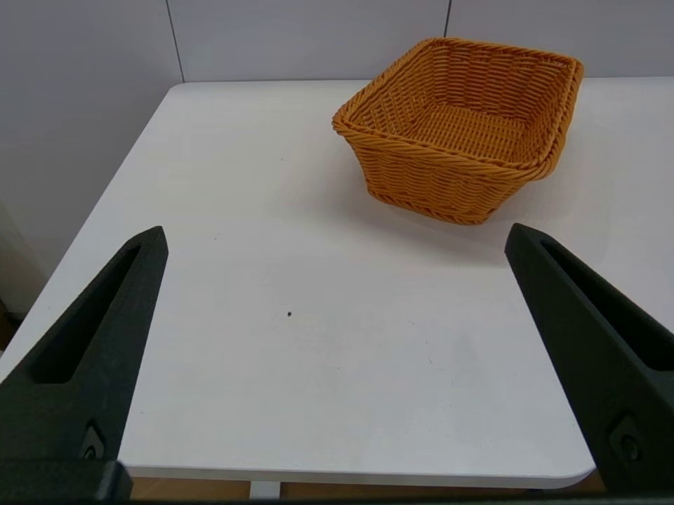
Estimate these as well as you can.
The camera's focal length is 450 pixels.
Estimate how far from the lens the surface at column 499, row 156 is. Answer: 525mm
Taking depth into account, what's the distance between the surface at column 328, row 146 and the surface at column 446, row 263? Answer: 230mm
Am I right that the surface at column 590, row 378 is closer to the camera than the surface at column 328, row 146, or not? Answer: yes
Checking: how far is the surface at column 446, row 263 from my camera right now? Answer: 416mm
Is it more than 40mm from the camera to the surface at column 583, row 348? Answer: yes
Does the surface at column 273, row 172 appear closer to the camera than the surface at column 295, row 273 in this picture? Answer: no
